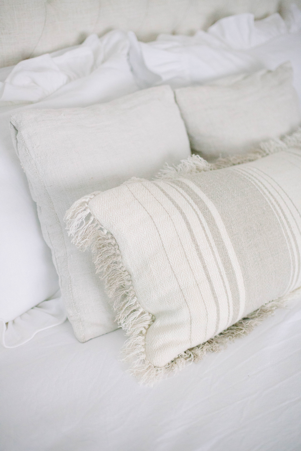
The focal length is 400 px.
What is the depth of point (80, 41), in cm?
103.1
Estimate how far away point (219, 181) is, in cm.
72.5
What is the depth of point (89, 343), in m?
0.77
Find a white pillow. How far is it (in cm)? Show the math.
Pixel: (90, 167)
Edge pixels: (77, 338), (113, 100)
Span in pixels = √((113 - 77)² + (338 - 100)²) = 241 px
Real span ≈ 46.0 cm
Depth = focal length · real span / span in pixels = 400 · 46.0 / 241 = 76.3 cm
